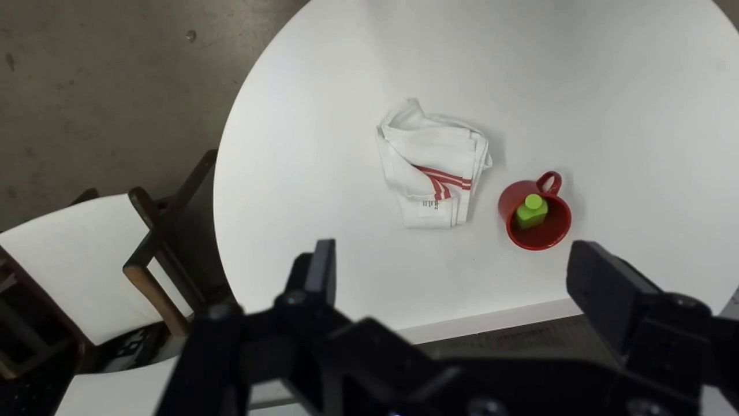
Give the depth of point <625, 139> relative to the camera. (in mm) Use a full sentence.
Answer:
From where the picture was taken, point <625, 139> is about 625 millimetres away.
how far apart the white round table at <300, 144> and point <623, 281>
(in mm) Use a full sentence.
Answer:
The distance separating the white round table at <300, 144> and point <623, 281> is roughly 626 millimetres.
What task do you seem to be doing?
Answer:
I seem to be reaching toward the items on the tabletop, perhaps to pick one up.
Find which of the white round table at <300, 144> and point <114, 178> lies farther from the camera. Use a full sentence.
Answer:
Ranking the white round table at <300, 144> and point <114, 178> by depth, the farther comes out as point <114, 178>.
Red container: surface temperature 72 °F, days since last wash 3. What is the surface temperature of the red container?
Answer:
72 °F
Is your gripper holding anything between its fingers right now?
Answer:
No, it's empty.
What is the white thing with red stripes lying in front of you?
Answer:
It is a folded cloth, like a kitchen towel.
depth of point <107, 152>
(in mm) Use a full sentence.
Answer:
Relative to the camera, point <107, 152> sits at a depth of 1574 millimetres.
